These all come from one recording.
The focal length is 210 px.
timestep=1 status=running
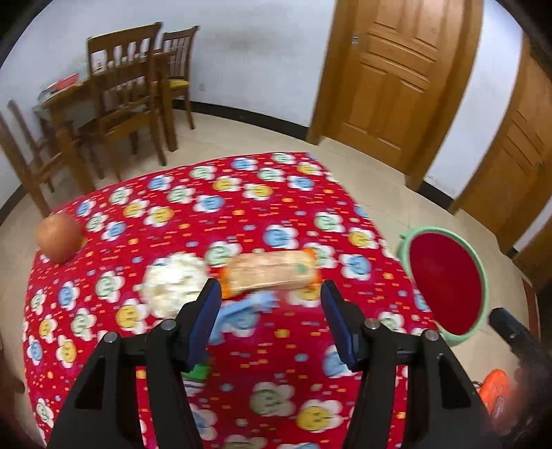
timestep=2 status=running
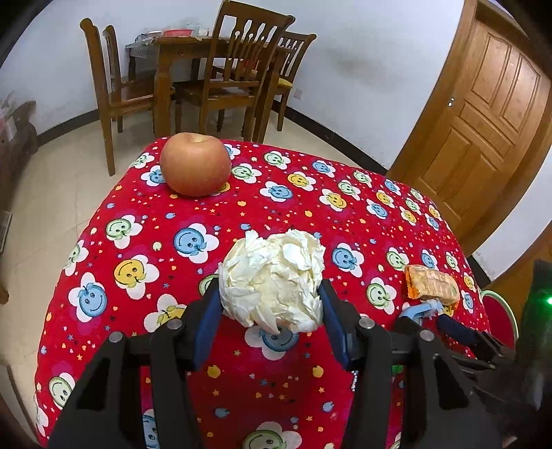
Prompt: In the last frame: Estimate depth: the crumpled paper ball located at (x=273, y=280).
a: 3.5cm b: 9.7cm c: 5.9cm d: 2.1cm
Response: b

